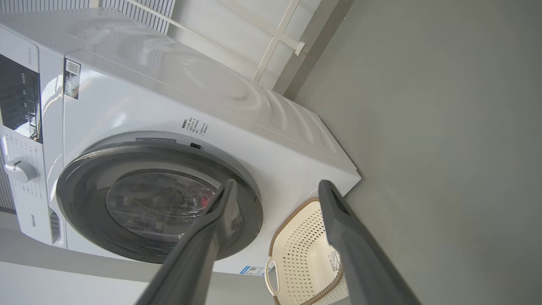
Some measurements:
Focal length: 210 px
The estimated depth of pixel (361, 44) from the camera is 82.4cm.
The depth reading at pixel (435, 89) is 50.4cm.
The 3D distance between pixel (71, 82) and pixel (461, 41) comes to 82.7cm.
